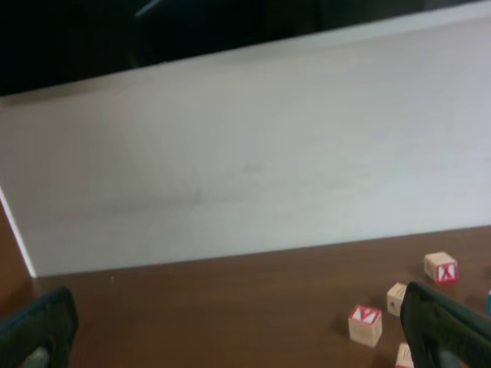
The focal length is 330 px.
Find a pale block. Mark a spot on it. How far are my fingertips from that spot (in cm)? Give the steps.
Where the fingertips would meet: at (237, 302), depth ≈ 9.5 cm
Pale block: at (391, 294), depth ≈ 42.1 cm
Ahead = object depth - fingertip depth = 42.1 - 9.5 = 32.6 cm
Right of the fingertips ≈ 19.2 cm
Down from the fingertips ≈ 10.6 cm
Total distance = sqrt(ahead^2 + right^2 + down^2) = sqrt(32.6^2 + 19.2^2 + 10.6^2) = 39.3 cm
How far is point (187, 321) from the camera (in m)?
0.489
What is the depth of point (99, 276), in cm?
68.1
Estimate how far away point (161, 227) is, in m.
0.670
